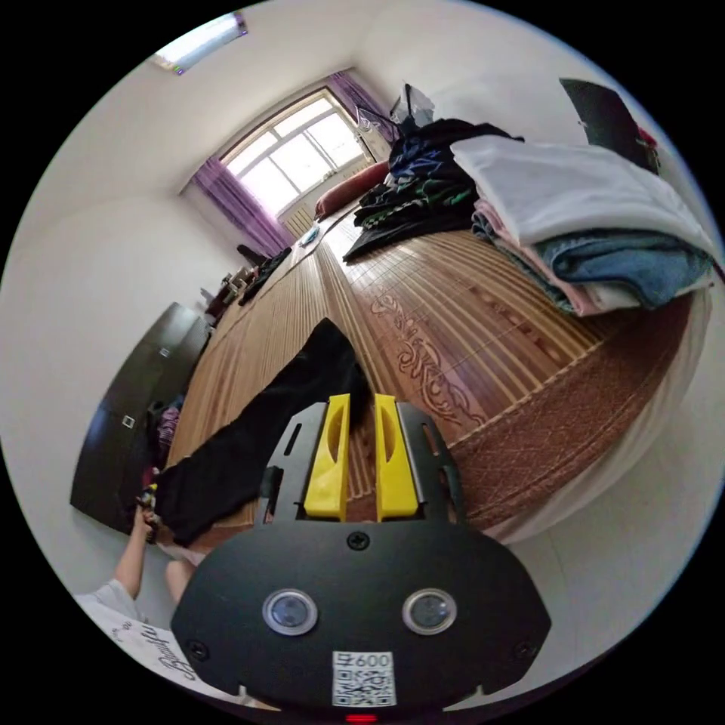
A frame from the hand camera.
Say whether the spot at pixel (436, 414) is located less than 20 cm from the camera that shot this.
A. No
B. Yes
A
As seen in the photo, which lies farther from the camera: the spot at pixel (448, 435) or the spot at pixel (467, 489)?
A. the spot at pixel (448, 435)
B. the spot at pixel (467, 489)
A
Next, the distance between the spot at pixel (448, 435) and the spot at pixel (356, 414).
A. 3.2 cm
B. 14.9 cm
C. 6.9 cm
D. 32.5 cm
B
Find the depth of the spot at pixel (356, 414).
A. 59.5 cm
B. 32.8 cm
B
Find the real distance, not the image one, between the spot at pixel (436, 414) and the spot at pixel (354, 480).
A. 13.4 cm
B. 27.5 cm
A
